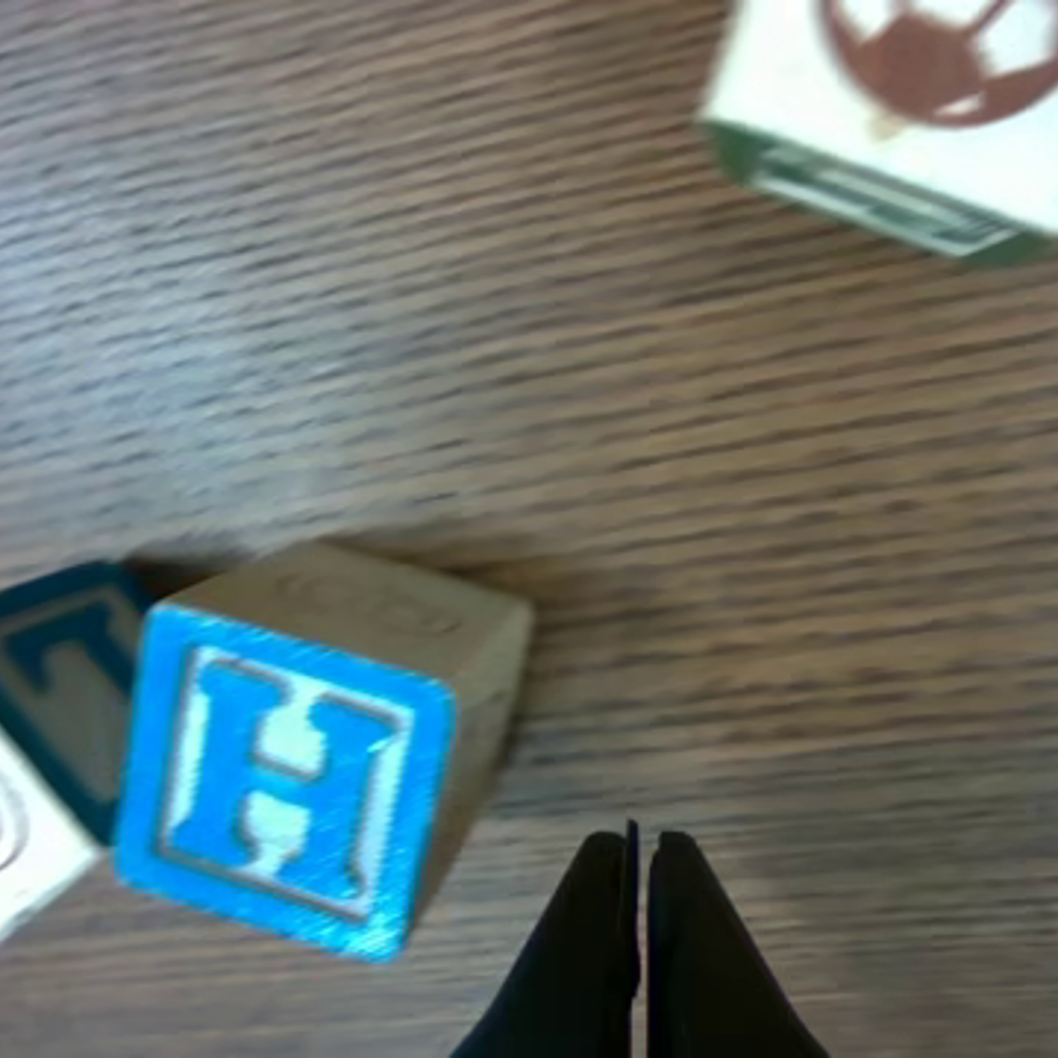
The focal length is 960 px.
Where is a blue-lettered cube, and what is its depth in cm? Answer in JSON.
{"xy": [333, 662], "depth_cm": 8.5}
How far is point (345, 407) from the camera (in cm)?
11.0
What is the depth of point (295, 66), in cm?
10.4
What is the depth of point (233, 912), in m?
0.090
